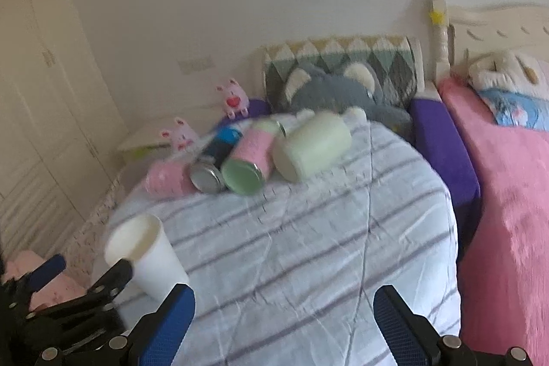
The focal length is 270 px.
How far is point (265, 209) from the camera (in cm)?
35.5
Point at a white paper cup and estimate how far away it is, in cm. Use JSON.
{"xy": [140, 241], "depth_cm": 26.2}
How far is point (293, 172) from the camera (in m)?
0.36
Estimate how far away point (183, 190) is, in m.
0.40
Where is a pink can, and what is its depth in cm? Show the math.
Position in the image: (247, 167)
Opposite edges: (237, 143), (273, 169)
Size in the image = √((273 - 237)² + (169 - 143)²) = 44 px
Real size ≈ 6.3 cm
Depth = focal length · real size / size in the image = 270 · 6.3 / 44 = 38.7 cm
